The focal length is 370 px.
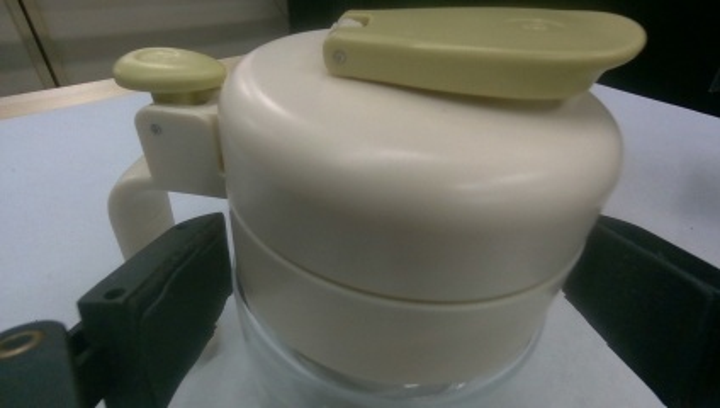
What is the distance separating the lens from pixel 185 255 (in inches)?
2.78

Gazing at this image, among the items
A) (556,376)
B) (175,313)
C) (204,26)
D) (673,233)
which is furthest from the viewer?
(204,26)

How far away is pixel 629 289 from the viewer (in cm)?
6.8

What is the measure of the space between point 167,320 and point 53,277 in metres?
0.13

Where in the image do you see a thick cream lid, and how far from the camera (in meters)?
(408, 194), 0.043 meters

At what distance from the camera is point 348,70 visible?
5.7 cm

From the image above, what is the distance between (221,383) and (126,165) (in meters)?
0.16

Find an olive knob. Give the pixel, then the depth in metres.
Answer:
(168,70), 0.073 metres

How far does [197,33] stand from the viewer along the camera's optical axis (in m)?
1.35

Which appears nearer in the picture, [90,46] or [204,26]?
[90,46]

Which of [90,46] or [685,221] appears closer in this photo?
[685,221]

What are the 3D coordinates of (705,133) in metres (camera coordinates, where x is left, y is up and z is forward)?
(-0.337, 0.068, 0.355)

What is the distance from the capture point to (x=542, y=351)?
0.15 m

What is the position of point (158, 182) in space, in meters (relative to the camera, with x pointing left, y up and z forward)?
(0.045, 0.005, 0.083)

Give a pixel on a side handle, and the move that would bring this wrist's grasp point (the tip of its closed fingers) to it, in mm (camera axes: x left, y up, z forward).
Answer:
(136,211), offset (66, 5, -21)

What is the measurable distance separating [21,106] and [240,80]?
0.38m

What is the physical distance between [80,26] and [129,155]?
1.26 metres

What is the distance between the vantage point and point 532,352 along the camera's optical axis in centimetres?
14.5

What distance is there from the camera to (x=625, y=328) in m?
0.07

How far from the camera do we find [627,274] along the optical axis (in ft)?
0.23
